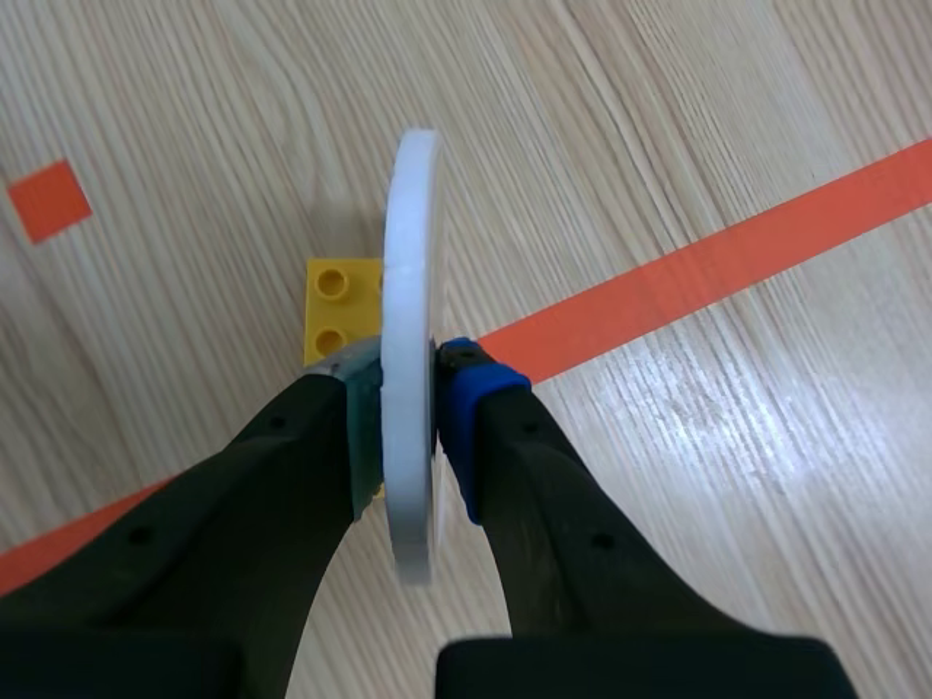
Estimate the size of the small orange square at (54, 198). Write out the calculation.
Real size ≈ 2.0 cm
Opposite edges: (19, 216), (79, 186)
Size in the image = √((79 − 19)² + (216 − 186)²) = 67 px
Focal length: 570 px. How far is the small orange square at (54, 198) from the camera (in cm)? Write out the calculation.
Depth = focal length × real size ÷ size in the image = 570 × 2.0 ÷ 67 = 17.0 cm
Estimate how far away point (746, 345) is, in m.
0.180
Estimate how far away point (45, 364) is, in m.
0.170
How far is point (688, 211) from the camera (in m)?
0.183
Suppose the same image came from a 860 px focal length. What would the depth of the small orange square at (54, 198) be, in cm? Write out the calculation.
Depth = focal length × real size ÷ size in the image = 860 × 2.0 ÷ 67 = 25.7 cm
